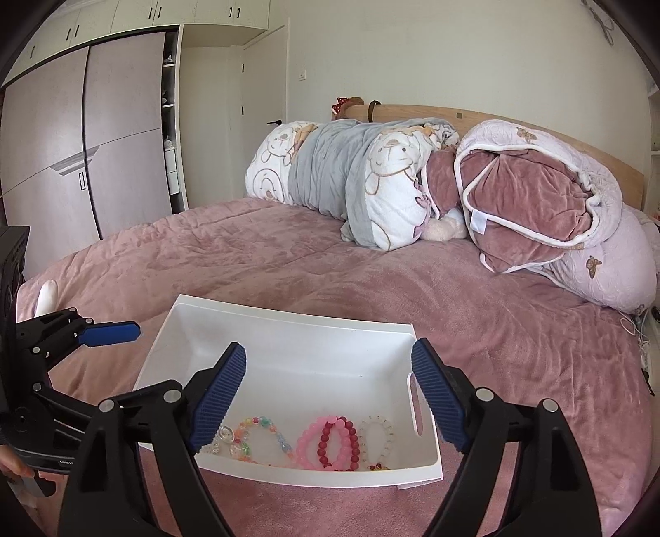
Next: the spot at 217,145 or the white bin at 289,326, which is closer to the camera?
white bin at 289,326
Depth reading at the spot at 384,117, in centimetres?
120
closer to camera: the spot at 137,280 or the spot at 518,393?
spot at 518,393
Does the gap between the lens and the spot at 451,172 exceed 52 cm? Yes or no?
Yes
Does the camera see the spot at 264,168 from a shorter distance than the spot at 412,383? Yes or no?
No
